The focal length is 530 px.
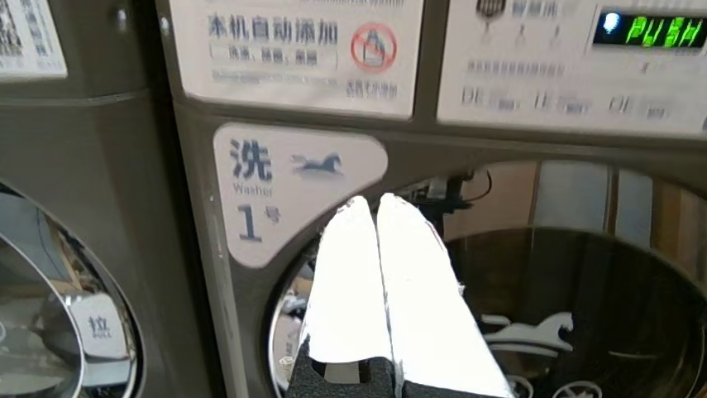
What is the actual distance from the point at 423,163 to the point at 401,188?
0.029 meters

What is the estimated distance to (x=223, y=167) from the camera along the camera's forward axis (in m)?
0.472

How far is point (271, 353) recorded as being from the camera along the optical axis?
1.942 ft

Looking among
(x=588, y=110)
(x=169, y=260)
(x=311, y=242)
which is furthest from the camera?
(x=169, y=260)

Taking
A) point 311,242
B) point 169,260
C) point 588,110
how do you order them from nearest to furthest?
point 588,110 < point 311,242 < point 169,260

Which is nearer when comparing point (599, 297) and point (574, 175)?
point (574, 175)

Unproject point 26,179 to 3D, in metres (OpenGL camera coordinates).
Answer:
(-0.320, 0.019, -0.515)

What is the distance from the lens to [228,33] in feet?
1.340

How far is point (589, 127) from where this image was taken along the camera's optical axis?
1.330 feet

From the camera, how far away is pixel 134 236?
55.7 cm

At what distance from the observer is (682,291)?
50.5 cm

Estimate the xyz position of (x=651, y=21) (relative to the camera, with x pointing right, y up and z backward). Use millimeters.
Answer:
(192, 114, -365)

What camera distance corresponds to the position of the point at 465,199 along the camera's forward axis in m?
0.459

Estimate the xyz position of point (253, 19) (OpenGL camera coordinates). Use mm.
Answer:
(-73, 130, -399)

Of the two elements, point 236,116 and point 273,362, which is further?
point 273,362

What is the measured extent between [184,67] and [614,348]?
493 mm

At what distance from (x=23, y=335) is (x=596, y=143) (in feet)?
2.198

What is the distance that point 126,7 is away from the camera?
45.4 cm

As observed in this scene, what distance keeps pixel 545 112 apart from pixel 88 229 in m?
0.450

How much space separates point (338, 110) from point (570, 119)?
170 mm

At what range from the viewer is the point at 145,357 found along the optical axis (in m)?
0.656

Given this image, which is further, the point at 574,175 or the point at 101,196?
the point at 101,196

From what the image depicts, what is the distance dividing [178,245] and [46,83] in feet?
0.687
